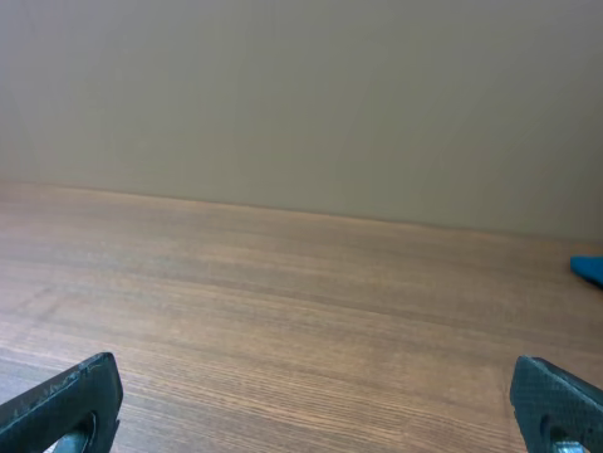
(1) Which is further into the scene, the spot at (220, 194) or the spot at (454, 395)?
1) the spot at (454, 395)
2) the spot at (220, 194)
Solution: 2) the spot at (220, 194)
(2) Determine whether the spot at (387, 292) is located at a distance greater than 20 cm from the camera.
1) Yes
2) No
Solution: 1) Yes
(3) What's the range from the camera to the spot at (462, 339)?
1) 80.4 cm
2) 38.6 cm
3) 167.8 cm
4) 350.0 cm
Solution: 2) 38.6 cm
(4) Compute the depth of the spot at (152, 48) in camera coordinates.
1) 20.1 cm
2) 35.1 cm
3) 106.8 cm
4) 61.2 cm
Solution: 4) 61.2 cm
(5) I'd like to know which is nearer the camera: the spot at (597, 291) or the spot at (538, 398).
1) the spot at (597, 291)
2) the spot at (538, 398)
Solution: 2) the spot at (538, 398)
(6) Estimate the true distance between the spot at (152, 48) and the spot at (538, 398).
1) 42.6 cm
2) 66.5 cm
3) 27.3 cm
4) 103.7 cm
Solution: 2) 66.5 cm
